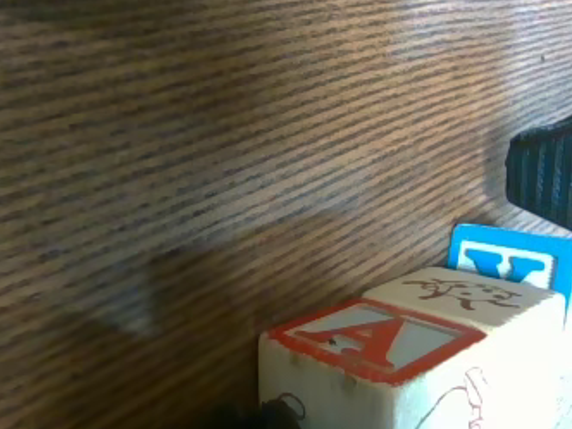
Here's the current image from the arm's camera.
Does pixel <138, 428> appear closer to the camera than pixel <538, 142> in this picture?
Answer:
yep
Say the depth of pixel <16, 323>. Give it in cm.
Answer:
7.0 cm
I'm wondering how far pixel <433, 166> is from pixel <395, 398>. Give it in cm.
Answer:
6.9 cm
